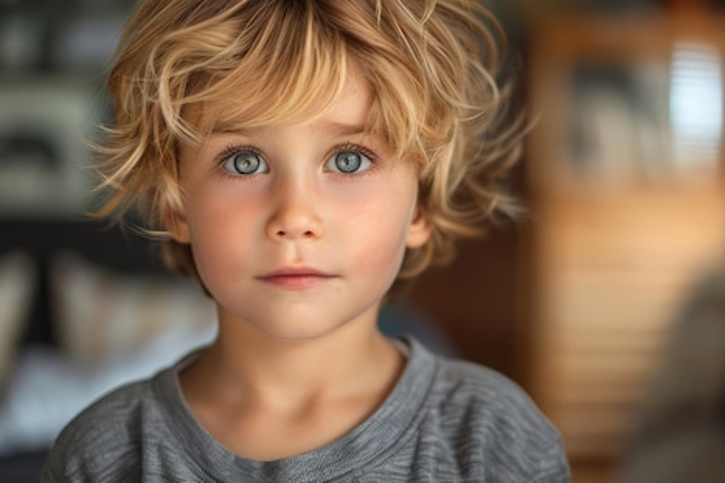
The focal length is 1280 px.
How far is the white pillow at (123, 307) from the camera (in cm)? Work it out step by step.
Edges: (50, 284), (213, 324)
Real size ≈ 39.8 cm
Apparent size = √((213 - 50)² + (324 - 284)²) = 168 px
Depth = focal length × real size / apparent size = 1280 × 39.8 / 168 = 303.2 cm
